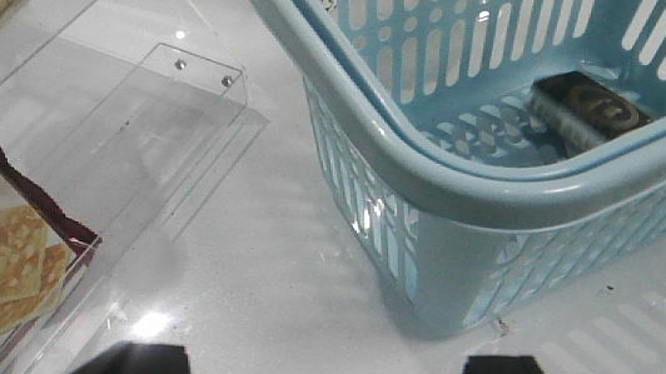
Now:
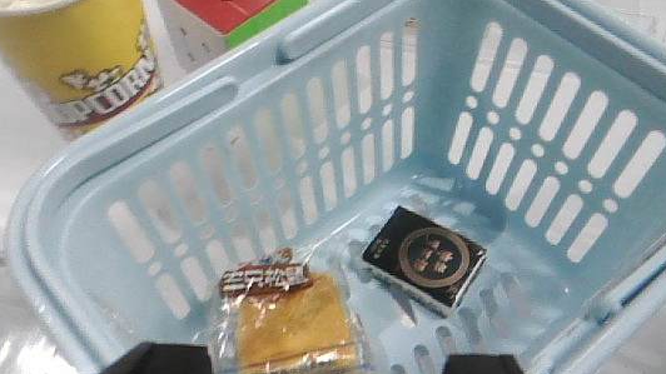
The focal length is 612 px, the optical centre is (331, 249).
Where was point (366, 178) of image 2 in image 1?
[535, 45]
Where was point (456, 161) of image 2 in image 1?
[629, 46]
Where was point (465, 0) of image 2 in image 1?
out of view
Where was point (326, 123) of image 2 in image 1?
out of view
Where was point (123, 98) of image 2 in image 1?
out of view
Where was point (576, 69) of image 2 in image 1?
out of view
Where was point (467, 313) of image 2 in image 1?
hidden
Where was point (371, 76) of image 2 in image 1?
out of view
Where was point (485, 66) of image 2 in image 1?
out of view
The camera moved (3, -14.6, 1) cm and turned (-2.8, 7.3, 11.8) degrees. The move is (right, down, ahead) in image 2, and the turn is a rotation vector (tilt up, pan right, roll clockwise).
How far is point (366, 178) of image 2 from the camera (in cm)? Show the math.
Match in image 1: (535, 45)
Lens distortion: small
With the camera's turn undone = (535, 45) rotated by (2.8, -7.3, -11.8) degrees = (407, -12)
Shift in y = -12 - 178 = -190 px
Pixels from centre = -12 - 249 = -261 px
Depth = (focal length * move down - pixels from centre * move ahead) / shift = (612 * (-14.6) - (-261) * 1) / (-190) = (-8935.2 - (-261)) / (-190) = -8674.2 / (-190) = 45.7 cm
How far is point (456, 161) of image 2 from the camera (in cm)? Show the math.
Match in image 1: (629, 46)
Lens distortion: small
With the camera's turn undone = (629, 46) rotated by (2.8, -7.3, -11.8) degrees = (495, -25)
Shift in y = -25 - 161 = -186 px
Pixels from centre = -25 - 249 = -274 px
Depth = (focal length * move down - pixels from centre * move ahead) / shift = (612 * (-14.6) - (-274) * 1) / (-186) = (-8935.2 - (-274)) / (-186) = -8661.2 / (-186) = 46.6 cm
